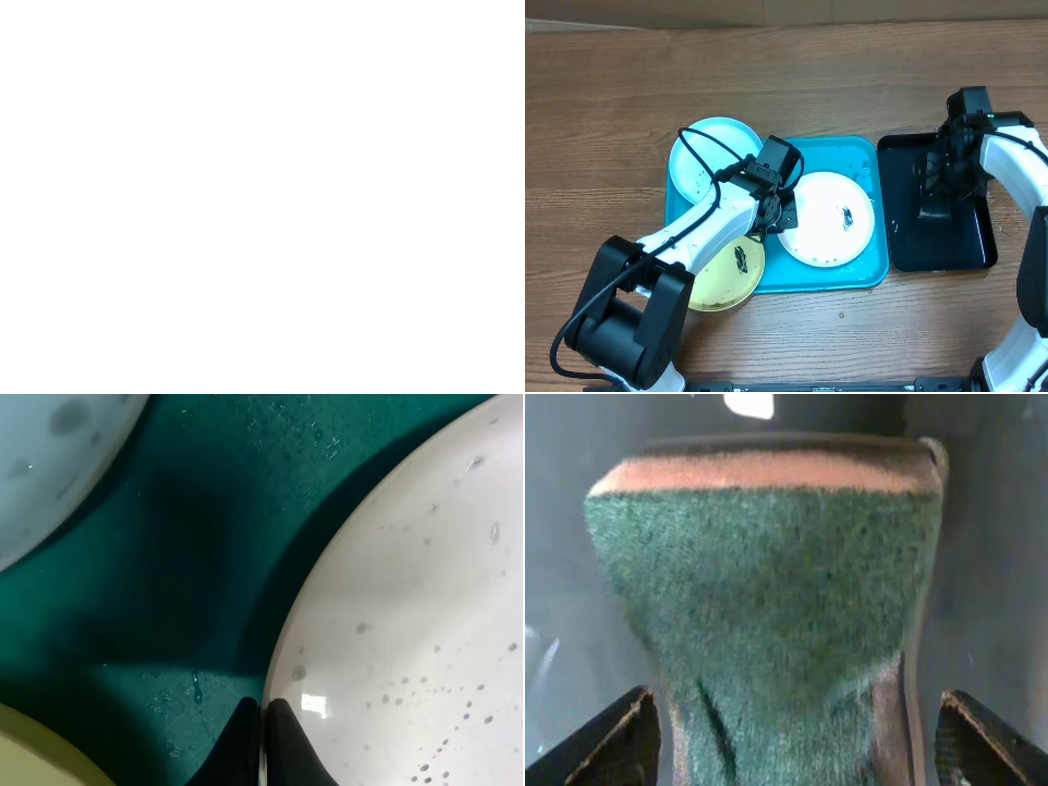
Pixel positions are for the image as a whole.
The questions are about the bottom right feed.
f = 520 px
Query: Does pointing the jaws straight at the green sponge at pixel (767, 609) require an upward or a downward shift in the gripper camera image? Answer in JSON.
Result: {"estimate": "up"}
Query: How far does the green sponge at pixel (767, 609) sit to either side of the jaws in millimetres? A rough figure will do. Answer in JSON. Use signs: + is right.
Result: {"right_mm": -4}
